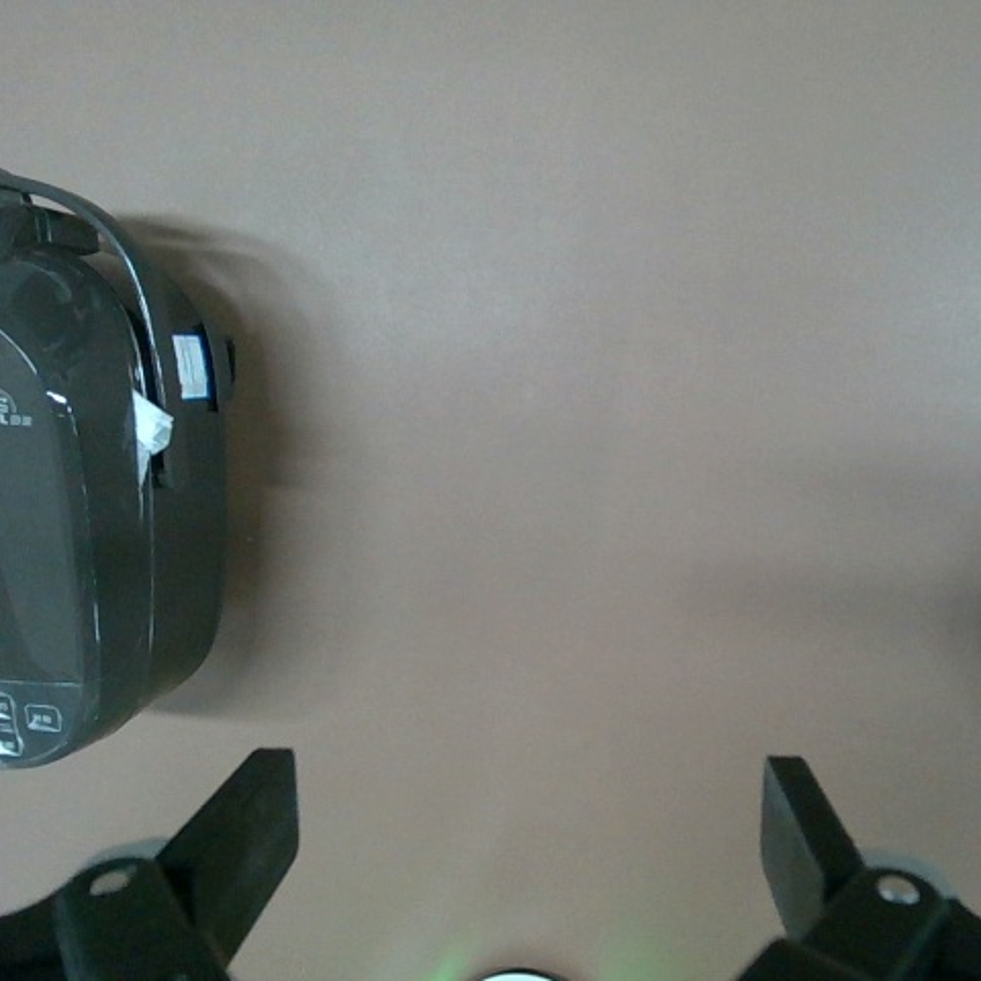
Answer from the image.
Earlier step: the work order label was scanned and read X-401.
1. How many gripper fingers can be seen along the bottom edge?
Two
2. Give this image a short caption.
Dark appliance beside a robot gripper
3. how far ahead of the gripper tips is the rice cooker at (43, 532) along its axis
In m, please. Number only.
0.315
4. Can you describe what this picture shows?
A dark, rounded appliance with a carrying handle sits partly in view at the left on a plain beige surface, with black gripper fingers at the bottom.
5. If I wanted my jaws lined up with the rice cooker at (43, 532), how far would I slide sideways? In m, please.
left 0.317
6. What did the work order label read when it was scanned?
The work order label read X-401.
